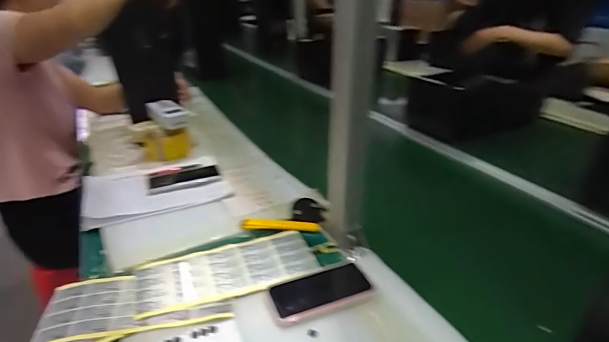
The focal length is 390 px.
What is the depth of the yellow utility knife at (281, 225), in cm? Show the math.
Edge pixels: (240, 224), (320, 226)
Physical size parallel to the image plane ≈ 14.3 cm
Apparent size = √((320 - 240)² + (226 - 224)²) = 80 px
Distance = focal length · physical size / apparent size = 390 · 14.3 / 80 = 69.7 cm
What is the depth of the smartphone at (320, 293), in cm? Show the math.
Edge pixels: (273, 309), (367, 278)
Physical size parallel to the image plane ≈ 14.0 cm
Apparent size = √((367 - 273)² + (309 - 278)²) = 99 px
Distance = focal length · physical size / apparent size = 390 · 14.0 / 99 = 55.2 cm
